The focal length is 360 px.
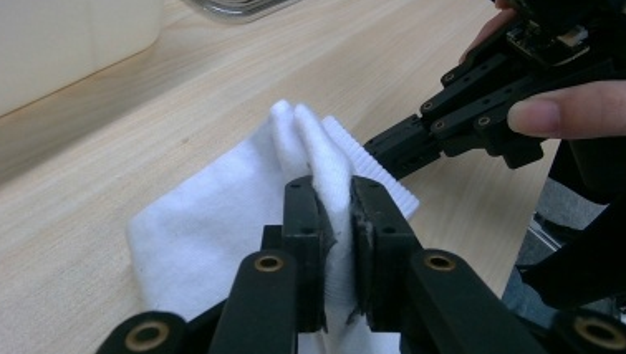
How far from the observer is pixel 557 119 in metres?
0.15

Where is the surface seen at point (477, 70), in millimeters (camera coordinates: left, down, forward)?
(-86, -56, 190)

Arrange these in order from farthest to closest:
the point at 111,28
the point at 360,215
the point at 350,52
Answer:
the point at 350,52, the point at 111,28, the point at 360,215

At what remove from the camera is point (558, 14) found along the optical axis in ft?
0.47

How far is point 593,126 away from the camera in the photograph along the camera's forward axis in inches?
5.62

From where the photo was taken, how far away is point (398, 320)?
0.08m

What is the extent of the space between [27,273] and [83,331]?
3.2 cm

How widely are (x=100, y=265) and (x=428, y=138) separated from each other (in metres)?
0.16

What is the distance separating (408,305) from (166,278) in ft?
0.29

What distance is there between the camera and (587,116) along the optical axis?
0.465 feet

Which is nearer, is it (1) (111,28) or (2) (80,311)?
(2) (80,311)

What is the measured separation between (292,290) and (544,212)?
136.3 cm

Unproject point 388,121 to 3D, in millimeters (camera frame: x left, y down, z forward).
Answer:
(-53, -39, 254)

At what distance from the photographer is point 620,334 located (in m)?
0.06

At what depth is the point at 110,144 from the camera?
171 mm

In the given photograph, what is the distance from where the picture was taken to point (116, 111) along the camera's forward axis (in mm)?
181

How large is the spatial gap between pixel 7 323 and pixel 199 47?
17.0cm

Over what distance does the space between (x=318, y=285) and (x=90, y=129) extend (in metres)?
0.15

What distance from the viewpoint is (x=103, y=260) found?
14.6 centimetres

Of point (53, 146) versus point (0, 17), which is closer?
point (0, 17)

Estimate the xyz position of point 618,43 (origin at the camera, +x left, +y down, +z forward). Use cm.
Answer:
(-11.8, -5.2, 14.2)

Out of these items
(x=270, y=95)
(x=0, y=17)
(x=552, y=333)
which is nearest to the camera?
(x=552, y=333)

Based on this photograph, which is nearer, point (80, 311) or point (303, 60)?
point (80, 311)
